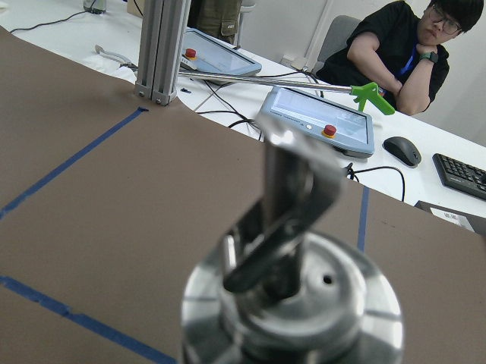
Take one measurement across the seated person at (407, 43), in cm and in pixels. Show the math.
Physical size ≈ 42.5 cm
Opposite edges: (364, 19), (449, 66)
Size in pixels = √((449 - 364)² + (66 - 19)²) = 97 px
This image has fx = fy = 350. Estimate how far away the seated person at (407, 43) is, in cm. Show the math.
Depth = focal length · physical size / size in pixels = 350 · 42.5 / 97 = 153.4 cm
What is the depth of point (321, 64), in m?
1.761
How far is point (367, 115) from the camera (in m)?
1.004
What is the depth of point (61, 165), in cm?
44.6
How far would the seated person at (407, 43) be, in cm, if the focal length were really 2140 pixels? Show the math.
Depth = focal length · physical size / size in pixels = 2140 · 42.5 / 97 = 937.6 cm
